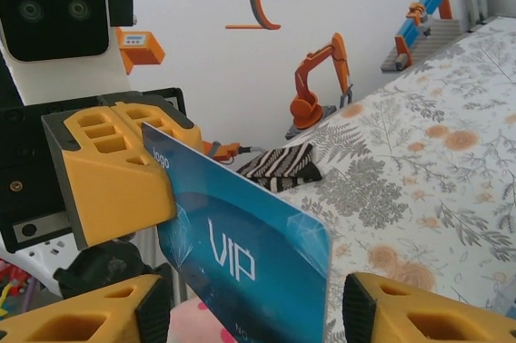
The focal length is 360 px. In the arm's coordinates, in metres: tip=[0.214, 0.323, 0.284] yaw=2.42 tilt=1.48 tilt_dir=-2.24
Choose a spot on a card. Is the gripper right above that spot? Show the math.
Card: at (235, 262)
Spot straight below the gripper: (256, 292)
Gap right in the image ≈ -0.002 m
Gap up in the image ≈ 0.004 m
Image right, in the arm's axes = (cos(yaw), sin(yaw)) = (cos(2.42), sin(2.42)) = (-0.751, 0.661)
Image up, in the arm's axes = (-sin(yaw), cos(yaw)) = (-0.661, -0.751)
Move = gap right × image right + gap up × image up = -0.002 × (-0.751, 0.661) + 0.004 × (-0.661, -0.751) = (-0.001, -0.004) m
Goal = tip + move = (0.214, 0.323) + (-0.001, -0.004) = (0.213, 0.319) m
Length of the move = √((-0.001)² + (-0.004)²) = 0.004 m
Lined up (within 0.02 m)? 0.004 < 0.02, so yes
